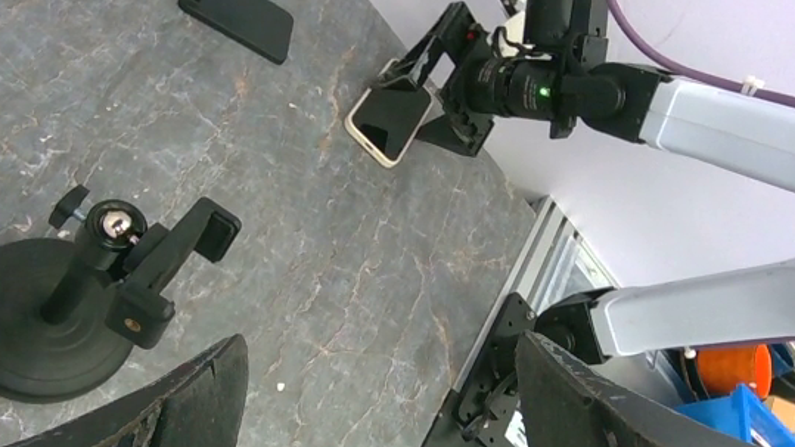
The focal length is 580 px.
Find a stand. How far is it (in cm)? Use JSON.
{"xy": [46, 313], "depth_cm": 36.7}
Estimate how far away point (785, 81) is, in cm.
62.8
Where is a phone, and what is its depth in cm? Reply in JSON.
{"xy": [384, 121], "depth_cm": 64.3}
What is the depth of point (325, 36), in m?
0.66
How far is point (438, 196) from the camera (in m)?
0.70
